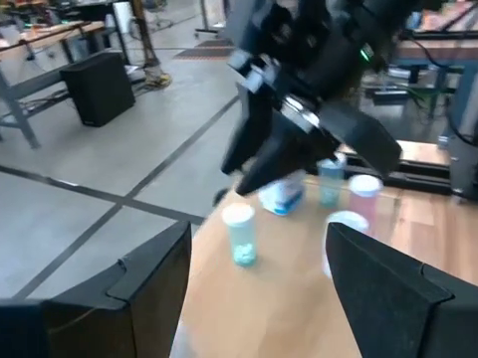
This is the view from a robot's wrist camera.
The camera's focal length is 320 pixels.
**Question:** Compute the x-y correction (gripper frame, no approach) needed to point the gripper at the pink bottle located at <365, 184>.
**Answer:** right: 11.3 centimetres, then down: 5.2 centimetres

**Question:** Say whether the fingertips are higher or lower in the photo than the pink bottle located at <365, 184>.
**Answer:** lower

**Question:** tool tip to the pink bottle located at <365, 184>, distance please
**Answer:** 22.7 centimetres

